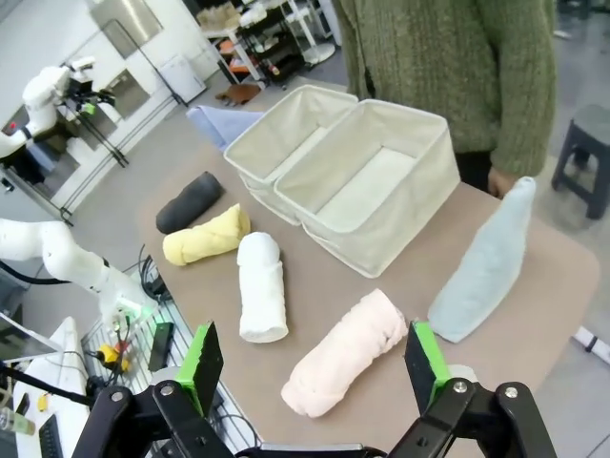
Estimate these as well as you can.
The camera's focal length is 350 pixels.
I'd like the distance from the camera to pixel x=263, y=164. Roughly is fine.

About 0.9 m.

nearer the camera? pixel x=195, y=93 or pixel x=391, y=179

Pixel x=391, y=179.

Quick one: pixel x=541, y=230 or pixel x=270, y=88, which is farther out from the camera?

Pixel x=270, y=88.

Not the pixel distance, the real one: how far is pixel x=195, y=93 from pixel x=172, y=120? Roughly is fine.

About 0.4 m.

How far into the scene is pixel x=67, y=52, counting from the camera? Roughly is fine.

About 3.0 m.

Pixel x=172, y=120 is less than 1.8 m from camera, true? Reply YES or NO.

NO.

